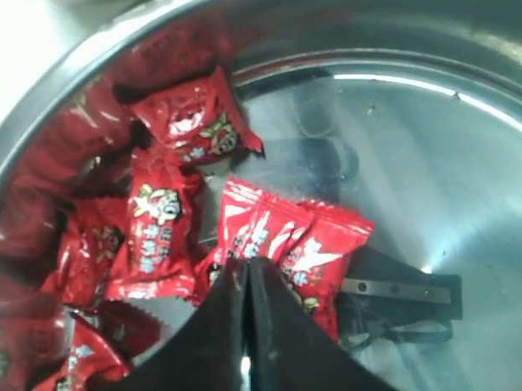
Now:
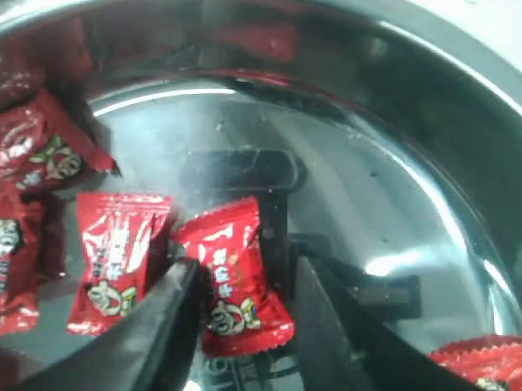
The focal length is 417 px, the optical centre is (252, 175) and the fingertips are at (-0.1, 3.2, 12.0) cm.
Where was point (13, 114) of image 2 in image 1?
[183, 89]
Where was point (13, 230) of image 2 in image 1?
[174, 200]
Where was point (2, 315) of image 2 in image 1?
[162, 279]
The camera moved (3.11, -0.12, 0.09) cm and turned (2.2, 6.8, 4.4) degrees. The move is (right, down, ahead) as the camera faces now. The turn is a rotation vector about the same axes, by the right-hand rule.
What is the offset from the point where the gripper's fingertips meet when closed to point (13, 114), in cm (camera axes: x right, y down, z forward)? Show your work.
In image 1: (183, 89)
Lens distortion: small
Without the rotation = (183, 89) rotated by (-2.2, -6.8, -4.4) degrees = (126, 111)
Shift in x = 126 - 13 = 113 px
Pixels from centre = 126 - 252 = -126 px
Depth = (focal length × move right - pixels from centre × move ahead) / shift = (417 × 3.11 - (-126) × 0.09) / 113 = (1296.87 - (-11.34)) / 113 = 1308.21 / 113 = 11.6 cm
Right of the camera = (x - centre x) × depth / focal length = (13 - 252) × 11.6 / 417 = -6.6 cm
Down from the camera = (y - centre y) × depth / focal length = (114 - 175) × 11.6 / 417 = -1.7 cm
From the fingertips = (right, down, depth) - fingertips = (-6.6, -1.7, 11.6) - (-0.1, 3.2, 12.0) = (-6.5, -4.9, -0.4) cm
Is that point where the fingertips would close? no
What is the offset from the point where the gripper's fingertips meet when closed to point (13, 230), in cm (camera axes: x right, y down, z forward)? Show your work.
In image 1: (174, 200)
Lens distortion: small
Without the rotation = (174, 200) rotated by (-2.2, -6.8, -4.4) degrees = (124, 225)
Shift in x = 124 - 13 = 111 px
Pixels from centre = 124 - 252 = -128 px
Depth = (focal length × move right - pixels from centre × move ahead) / shift = (417 × 3.11 - (-128) × 0.09) / 111 = (1296.87 - (-11.52)) / 111 = 1308.39 / 111 = 11.8 cm
Right of the camera = (x - centre x) × depth / focal length = (13 - 252) × 11.8 / 417 = -6.8 cm
Down from the camera = (y - centre y) × depth / focal length = (230 - 175) × 11.8 / 417 = 1.6 cm
From the fingertips = (right, down, depth) - fingertips = (-6.8, 1.6, 11.8) - (-0.1, 3.2, 12.0) = (-6.7, -1.6, -0.2) cm
Is that point where the fingertips would close? no
